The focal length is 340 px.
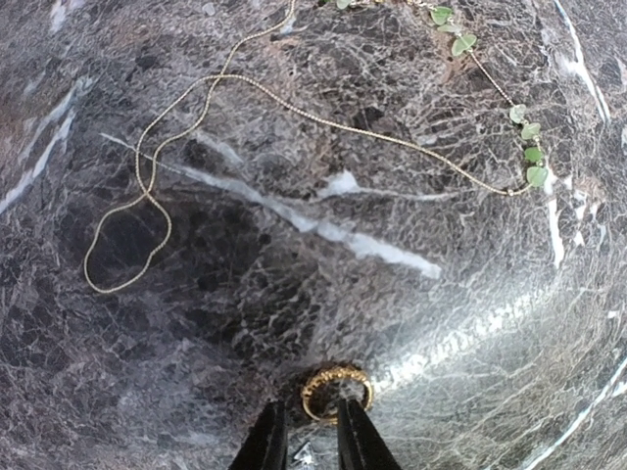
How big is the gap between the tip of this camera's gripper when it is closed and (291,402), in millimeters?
11

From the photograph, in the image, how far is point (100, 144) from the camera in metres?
0.091

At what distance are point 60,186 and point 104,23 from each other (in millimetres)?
60

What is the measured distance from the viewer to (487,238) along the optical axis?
100 millimetres

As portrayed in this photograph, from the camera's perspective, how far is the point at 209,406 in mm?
99

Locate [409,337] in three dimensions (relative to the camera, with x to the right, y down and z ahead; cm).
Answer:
(3.3, 3.2, 10.1)

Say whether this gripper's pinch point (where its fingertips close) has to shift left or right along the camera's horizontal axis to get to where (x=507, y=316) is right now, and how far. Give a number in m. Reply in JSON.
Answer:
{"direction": "right", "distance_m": 0.070}

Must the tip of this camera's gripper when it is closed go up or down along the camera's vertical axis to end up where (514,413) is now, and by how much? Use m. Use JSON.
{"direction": "down", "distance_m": 0.019}

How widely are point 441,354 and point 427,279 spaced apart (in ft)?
0.090

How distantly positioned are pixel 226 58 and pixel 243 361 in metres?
0.094

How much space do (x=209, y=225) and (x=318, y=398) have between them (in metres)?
0.064

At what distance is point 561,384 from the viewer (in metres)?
0.108

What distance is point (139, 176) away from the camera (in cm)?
9.2

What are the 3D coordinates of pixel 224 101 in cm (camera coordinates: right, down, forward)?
(-2.4, -4.0, 9.3)

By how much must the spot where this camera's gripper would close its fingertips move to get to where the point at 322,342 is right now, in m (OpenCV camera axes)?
(0.003, -0.022, 0.007)

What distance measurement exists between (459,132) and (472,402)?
3.82 inches

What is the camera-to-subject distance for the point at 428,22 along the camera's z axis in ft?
0.309

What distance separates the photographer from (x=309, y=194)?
0.096 metres

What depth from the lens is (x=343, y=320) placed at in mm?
99

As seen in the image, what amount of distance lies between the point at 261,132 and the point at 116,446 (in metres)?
0.128

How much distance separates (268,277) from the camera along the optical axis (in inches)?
3.82

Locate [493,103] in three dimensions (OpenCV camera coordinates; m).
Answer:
(0.065, -0.046, 0.097)
